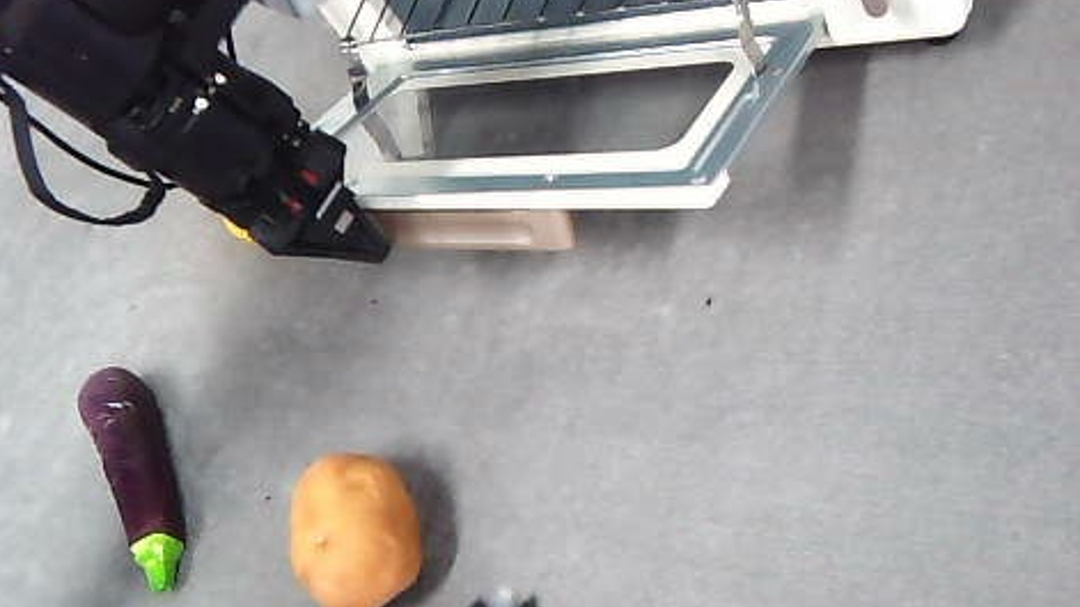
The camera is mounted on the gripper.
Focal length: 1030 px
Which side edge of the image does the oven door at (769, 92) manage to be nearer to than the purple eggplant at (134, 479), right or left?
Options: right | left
right
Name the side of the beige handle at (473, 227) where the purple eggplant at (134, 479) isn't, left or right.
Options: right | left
right
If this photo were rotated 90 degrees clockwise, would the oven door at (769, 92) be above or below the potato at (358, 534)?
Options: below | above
below
